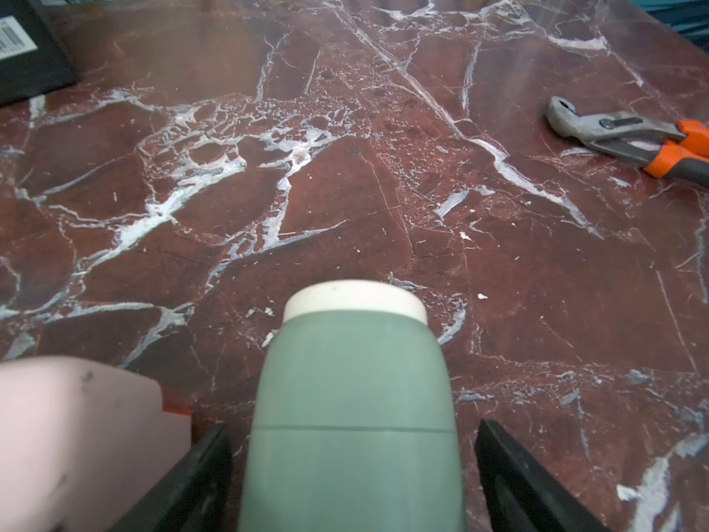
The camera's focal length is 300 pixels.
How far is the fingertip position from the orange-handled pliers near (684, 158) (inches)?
11.4 inches
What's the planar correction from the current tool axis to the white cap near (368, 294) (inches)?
right by 0.2 inches, up by 1.6 inches
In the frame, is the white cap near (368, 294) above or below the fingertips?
above
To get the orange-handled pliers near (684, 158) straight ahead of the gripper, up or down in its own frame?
up
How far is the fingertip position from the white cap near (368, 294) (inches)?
1.7 inches
